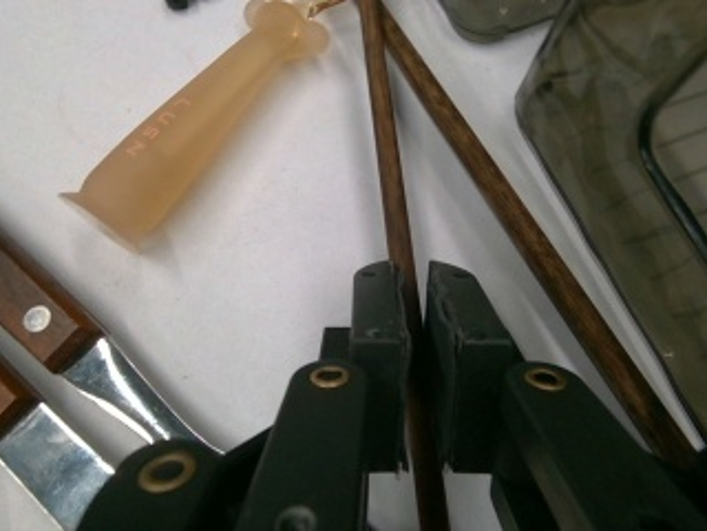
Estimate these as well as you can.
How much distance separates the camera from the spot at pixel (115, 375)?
4.2 inches

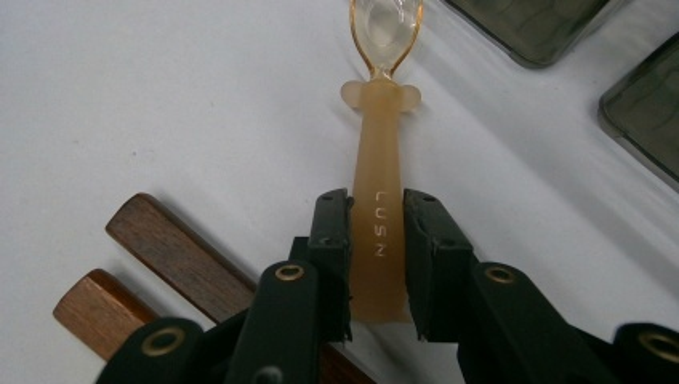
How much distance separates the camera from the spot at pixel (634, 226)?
4.4 inches

